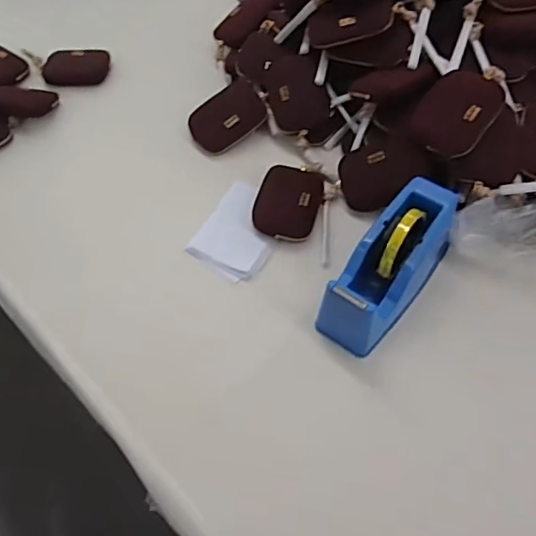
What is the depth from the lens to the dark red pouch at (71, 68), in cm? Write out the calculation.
Opposite edges: (40, 68), (110, 68)
True span across the line of sight ~ 12.5 cm
Span in the image = 110 - 40 = 70 px
Focal length ~ 530 px
Distance = focal length * true span / span in the image = 530 * 12.5 / 70 = 94.6 cm
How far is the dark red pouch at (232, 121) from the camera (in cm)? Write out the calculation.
Opposite edges: (193, 141), (259, 93)
True span across the line of sight ~ 12.4 cm
Span in the image = sqrt((259 - 193)**2 + (141 - 93)**2) = 82 px
Distance = focal length * true span / span in the image = 530 * 12.4 / 82 = 80.1 cm
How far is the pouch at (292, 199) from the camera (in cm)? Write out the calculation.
Opposite edges: (303, 169), (276, 240)
True span across the line of sight ~ 10.3 cm
Span in the image = sqrt((303 - 276)**2 + (240 - 169)**2) = 76 px
Distance = focal length * true span / span in the image = 530 * 10.3 / 76 = 71.8 cm
